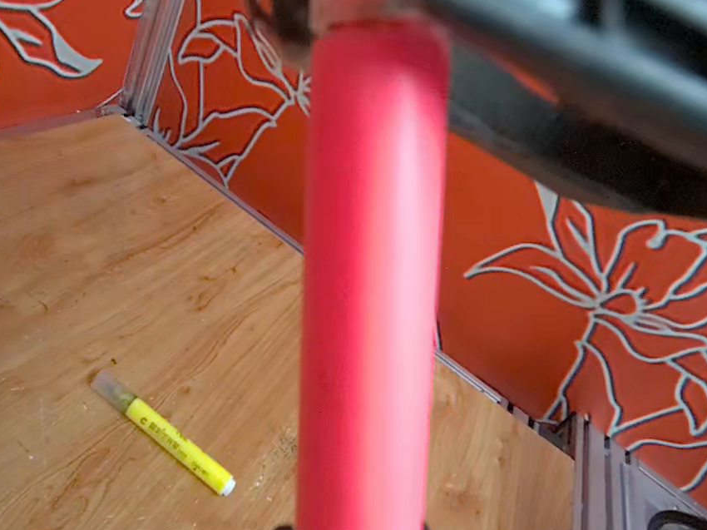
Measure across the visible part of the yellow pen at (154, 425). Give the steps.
True size ~ 13.6 cm
Edge pixels: (95, 375), (232, 490)
Size in pixels = sqrt((232 - 95)**2 + (490 - 375)**2) = 179 px
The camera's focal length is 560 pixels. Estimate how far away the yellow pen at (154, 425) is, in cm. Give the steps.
Distance = focal length * true size / size in pixels = 560 * 13.6 / 179 = 42.5 cm
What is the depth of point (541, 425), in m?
0.705
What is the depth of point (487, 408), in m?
0.645
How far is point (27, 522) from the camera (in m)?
0.352
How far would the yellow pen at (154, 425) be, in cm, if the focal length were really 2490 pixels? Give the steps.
Distance = focal length * true size / size in pixels = 2490 * 13.6 / 179 = 189.2 cm
